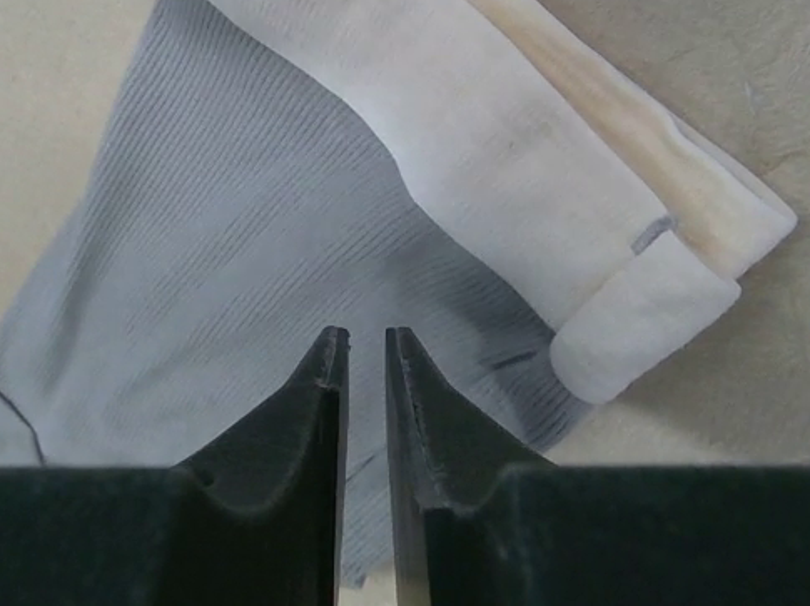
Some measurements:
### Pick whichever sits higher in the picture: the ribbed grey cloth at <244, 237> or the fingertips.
The ribbed grey cloth at <244, 237>.

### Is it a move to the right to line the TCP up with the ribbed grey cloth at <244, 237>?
No.

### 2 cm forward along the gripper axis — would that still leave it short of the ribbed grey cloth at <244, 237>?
Yes.

